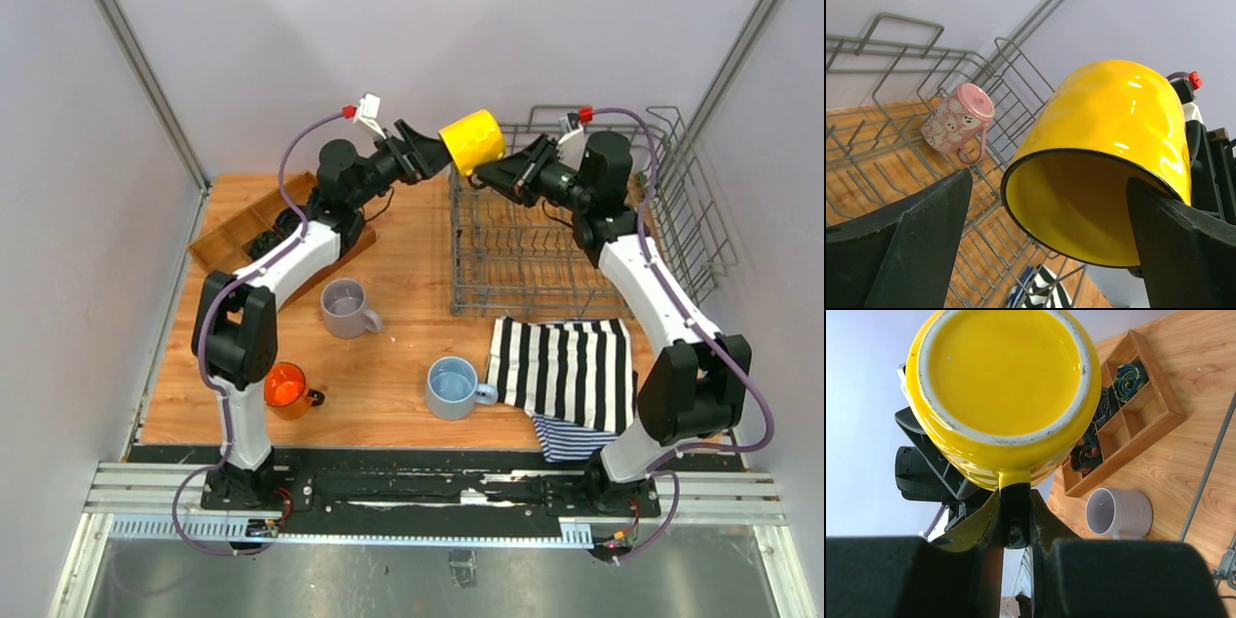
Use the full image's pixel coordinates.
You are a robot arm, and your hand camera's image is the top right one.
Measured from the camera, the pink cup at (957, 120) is twenty inches away.
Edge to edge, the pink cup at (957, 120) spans five inches.
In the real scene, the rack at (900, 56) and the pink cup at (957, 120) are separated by five inches, point to point.
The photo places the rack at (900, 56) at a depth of nineteen inches.
